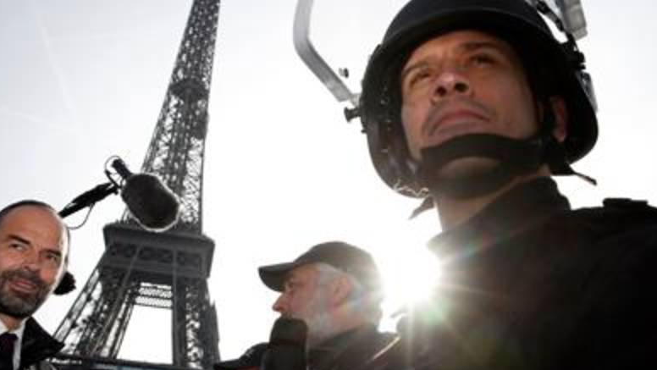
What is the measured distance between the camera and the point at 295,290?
492 centimetres

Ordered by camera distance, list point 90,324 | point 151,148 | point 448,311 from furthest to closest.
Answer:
point 151,148
point 90,324
point 448,311

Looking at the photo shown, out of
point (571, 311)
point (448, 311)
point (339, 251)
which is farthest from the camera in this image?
point (339, 251)

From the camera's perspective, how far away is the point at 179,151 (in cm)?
4818

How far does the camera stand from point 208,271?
42106 mm

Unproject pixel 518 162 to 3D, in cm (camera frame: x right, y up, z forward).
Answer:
(62, 7, 192)

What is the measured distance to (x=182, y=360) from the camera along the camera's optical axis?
37.4 meters

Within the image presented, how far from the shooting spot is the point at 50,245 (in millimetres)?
4512

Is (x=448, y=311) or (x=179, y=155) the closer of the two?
(x=448, y=311)

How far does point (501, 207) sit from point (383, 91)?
1114mm

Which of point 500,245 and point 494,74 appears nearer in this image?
point 500,245

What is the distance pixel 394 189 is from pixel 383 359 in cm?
125

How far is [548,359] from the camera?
1.17 metres

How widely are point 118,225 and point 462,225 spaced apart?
42.4 meters

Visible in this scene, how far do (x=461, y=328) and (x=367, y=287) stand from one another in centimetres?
337

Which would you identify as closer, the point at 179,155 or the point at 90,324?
the point at 90,324

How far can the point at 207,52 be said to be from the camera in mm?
52965

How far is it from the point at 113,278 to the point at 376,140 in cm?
4021

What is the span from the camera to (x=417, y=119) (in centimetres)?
218

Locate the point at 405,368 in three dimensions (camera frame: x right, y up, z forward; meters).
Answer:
(0.20, -0.48, 1.61)

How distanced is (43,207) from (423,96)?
11.6ft

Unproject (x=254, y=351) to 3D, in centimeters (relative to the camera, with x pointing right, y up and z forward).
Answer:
(-81, -184, 682)

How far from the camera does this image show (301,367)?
226cm
